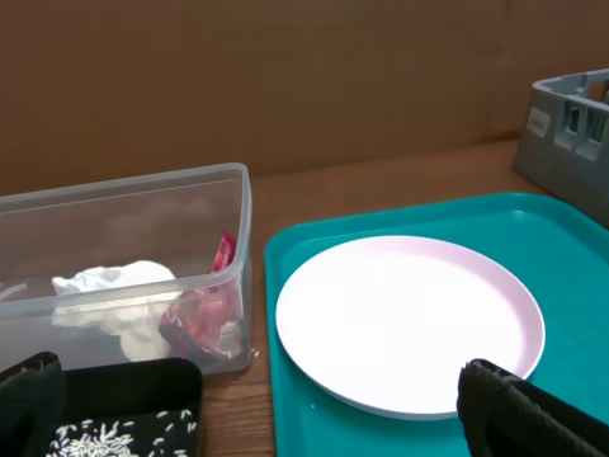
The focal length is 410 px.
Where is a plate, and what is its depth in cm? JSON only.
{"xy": [410, 323], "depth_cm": 31.5}
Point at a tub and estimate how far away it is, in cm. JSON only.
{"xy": [10, 235], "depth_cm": 42.8}
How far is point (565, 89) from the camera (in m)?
0.481
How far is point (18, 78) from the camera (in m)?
0.567
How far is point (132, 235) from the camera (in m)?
0.432
